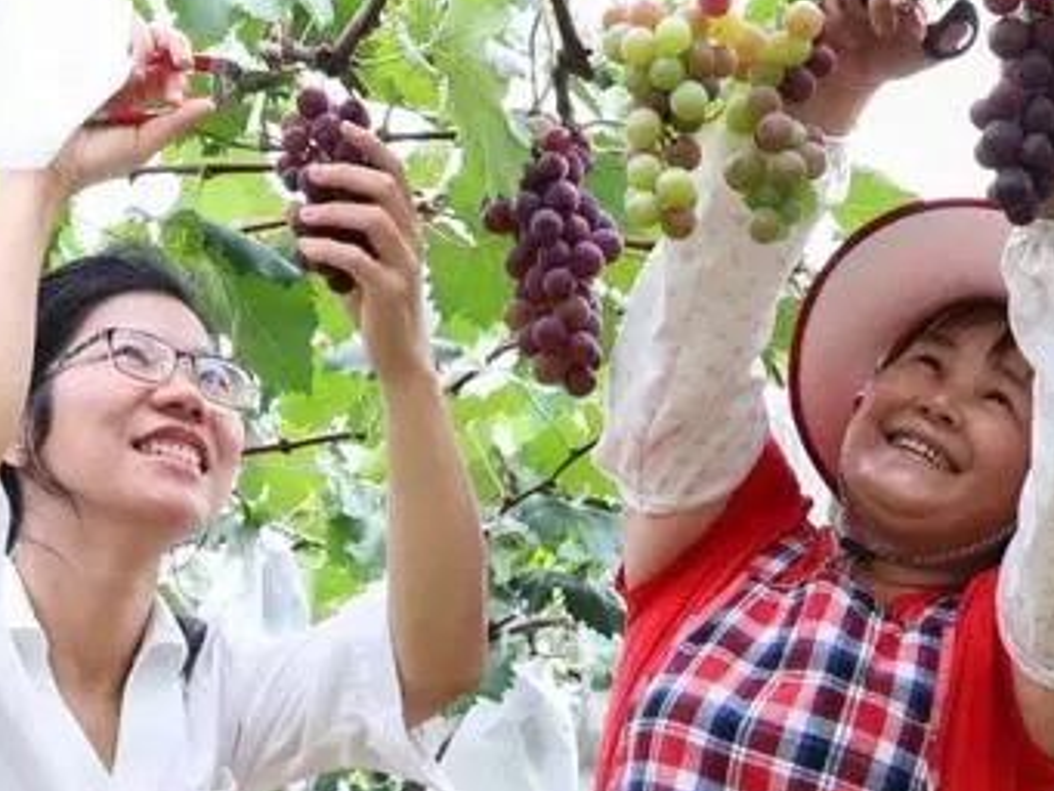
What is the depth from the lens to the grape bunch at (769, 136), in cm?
164.4
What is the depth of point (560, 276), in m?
1.842
